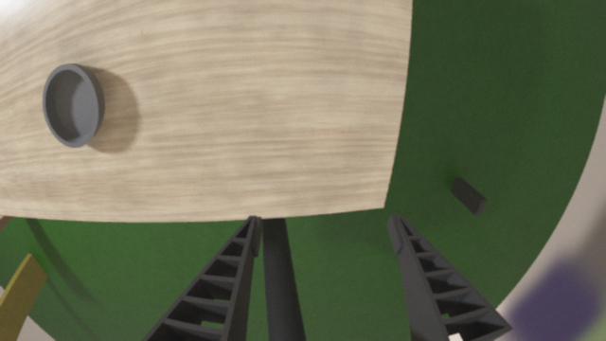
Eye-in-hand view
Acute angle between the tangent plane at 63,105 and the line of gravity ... 90°
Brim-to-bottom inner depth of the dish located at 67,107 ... 1.3 cm
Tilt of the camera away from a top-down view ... 30°
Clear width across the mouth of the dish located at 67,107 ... 6.5 cm
